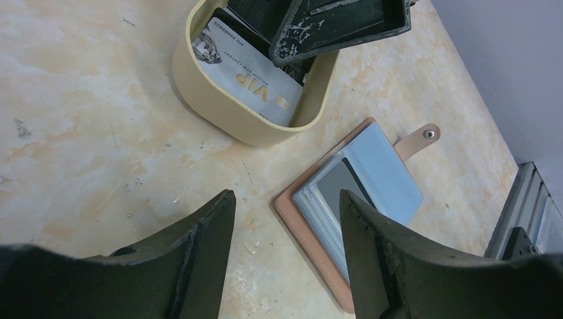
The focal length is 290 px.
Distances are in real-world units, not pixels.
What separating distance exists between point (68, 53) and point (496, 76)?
2.177 ft

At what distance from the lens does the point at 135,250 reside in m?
0.07

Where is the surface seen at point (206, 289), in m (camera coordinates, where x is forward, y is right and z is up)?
(0.098, -0.027, -0.045)

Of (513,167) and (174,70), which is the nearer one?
(174,70)

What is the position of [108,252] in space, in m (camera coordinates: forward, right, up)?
(0.145, -0.091, -0.047)

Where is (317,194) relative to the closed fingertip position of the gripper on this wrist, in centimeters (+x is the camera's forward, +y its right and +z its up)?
(5.6, 2.2, -0.6)

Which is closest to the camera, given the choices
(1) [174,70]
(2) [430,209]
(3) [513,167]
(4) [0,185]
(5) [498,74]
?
(4) [0,185]

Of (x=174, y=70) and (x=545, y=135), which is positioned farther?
(x=545, y=135)

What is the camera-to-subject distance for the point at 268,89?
214 millimetres

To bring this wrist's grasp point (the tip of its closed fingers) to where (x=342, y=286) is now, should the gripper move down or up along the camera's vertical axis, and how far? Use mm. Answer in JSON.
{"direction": "down", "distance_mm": 75}

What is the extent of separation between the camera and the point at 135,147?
16.6cm

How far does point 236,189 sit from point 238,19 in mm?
132

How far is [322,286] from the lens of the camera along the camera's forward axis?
211 mm

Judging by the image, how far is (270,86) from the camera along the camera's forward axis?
0.22 meters

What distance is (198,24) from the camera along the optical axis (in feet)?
0.63

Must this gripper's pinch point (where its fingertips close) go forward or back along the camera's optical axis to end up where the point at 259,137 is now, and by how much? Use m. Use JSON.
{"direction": "forward", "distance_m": 0.039}

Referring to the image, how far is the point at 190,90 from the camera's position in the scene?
0.567ft

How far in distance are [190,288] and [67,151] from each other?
115mm

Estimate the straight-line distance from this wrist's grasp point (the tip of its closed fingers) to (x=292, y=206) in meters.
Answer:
0.06

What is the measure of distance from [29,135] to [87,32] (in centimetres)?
7.1

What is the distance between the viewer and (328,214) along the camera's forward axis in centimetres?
20.7

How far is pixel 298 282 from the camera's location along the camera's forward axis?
0.20m

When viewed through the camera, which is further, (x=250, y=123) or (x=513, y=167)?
(x=513, y=167)

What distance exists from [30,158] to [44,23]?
78 millimetres

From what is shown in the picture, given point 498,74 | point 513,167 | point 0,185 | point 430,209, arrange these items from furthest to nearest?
point 498,74 > point 513,167 > point 430,209 > point 0,185

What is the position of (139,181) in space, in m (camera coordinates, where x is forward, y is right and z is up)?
(0.162, -0.083, -0.013)

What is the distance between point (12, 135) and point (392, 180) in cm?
27.3
